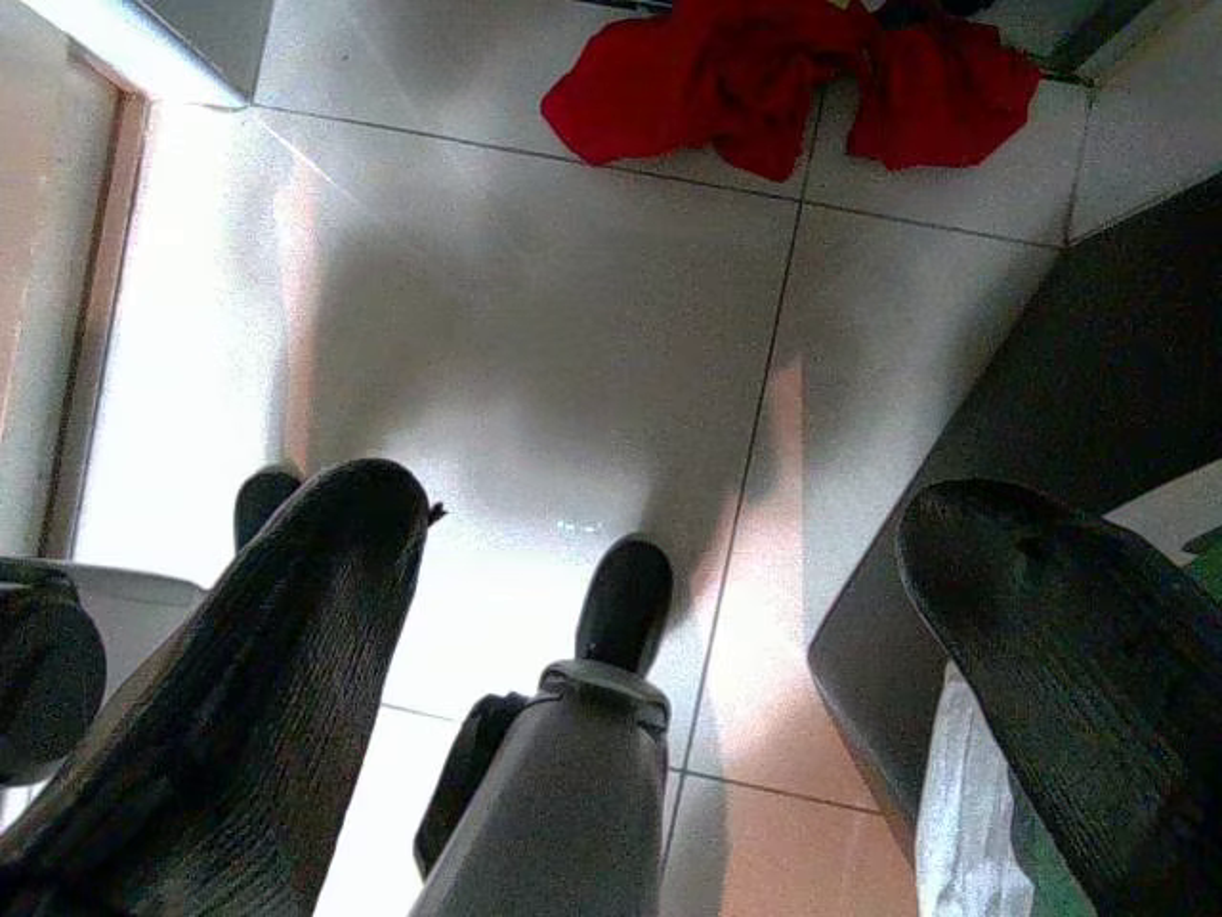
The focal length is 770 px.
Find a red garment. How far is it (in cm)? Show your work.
Position in the image: (722, 75)
Opposite edges: (550, 90), (1033, 90)
Size in pixels = 1033 − 550 = 483 px
Real size ≈ 37.6 cm
Depth = focal length × real size ÷ size in pixels = 770 × 37.6 ÷ 483 = 59.9 cm
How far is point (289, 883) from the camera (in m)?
0.069
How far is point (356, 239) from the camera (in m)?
0.652
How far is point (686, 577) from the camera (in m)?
0.640
